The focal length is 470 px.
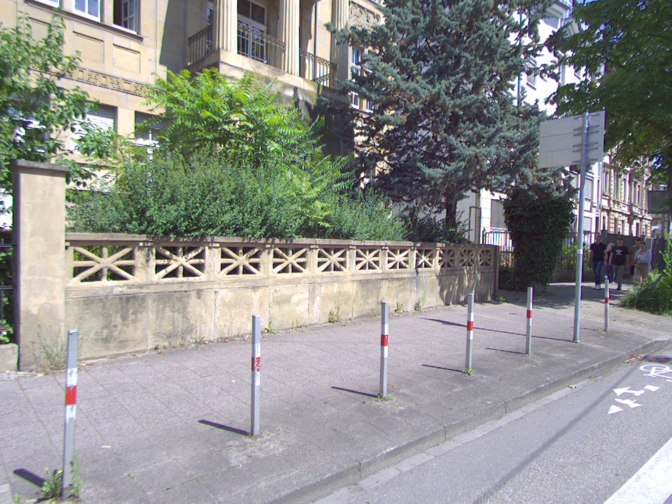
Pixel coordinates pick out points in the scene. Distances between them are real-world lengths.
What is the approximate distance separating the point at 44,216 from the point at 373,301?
552cm

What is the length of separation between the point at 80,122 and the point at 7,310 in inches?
86.8

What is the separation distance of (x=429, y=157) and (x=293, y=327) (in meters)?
6.51

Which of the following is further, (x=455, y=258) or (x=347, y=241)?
(x=455, y=258)

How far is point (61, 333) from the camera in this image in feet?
16.2

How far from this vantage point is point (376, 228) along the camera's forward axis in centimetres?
925

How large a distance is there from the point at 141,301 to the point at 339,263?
349cm

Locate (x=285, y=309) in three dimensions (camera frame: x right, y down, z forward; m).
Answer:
(-0.78, 0.85, 7.21)

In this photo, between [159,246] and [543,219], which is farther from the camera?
[543,219]

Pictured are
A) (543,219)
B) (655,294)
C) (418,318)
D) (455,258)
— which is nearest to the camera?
(418,318)

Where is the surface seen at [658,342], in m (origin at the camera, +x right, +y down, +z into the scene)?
(5.41, 1.47, 7.89)

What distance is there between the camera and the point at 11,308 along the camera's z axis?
16.1 ft

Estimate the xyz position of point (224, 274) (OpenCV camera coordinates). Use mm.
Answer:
(-1541, 305, 6427)

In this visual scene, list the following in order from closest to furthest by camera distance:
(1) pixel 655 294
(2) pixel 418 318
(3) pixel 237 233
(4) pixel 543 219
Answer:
(3) pixel 237 233 → (2) pixel 418 318 → (1) pixel 655 294 → (4) pixel 543 219

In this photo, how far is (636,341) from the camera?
7584 millimetres

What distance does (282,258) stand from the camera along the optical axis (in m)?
7.21

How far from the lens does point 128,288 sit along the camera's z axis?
5510 mm

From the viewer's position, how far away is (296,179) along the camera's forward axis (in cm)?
821

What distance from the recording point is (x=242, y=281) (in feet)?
21.7

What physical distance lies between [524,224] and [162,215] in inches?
449

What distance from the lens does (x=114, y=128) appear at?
5780 millimetres

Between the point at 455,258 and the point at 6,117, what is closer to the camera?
the point at 6,117

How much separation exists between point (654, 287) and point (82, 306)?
516 inches
